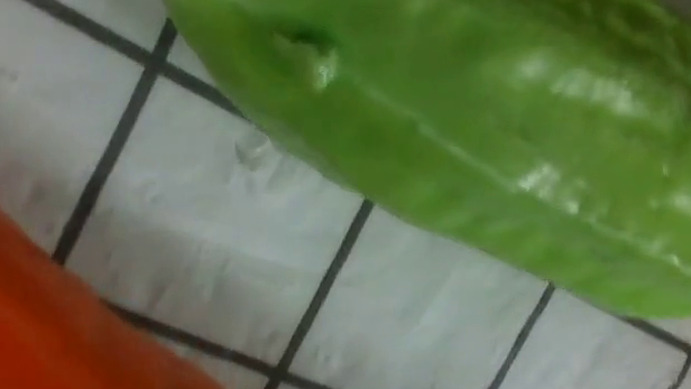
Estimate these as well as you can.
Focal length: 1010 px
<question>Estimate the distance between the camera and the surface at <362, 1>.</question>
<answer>129 millimetres</answer>
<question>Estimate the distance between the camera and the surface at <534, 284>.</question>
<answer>206 millimetres</answer>
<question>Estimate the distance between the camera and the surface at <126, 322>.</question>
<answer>153 millimetres</answer>
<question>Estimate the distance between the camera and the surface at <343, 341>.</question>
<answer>188 millimetres</answer>
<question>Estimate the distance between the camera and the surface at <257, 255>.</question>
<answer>176 millimetres</answer>
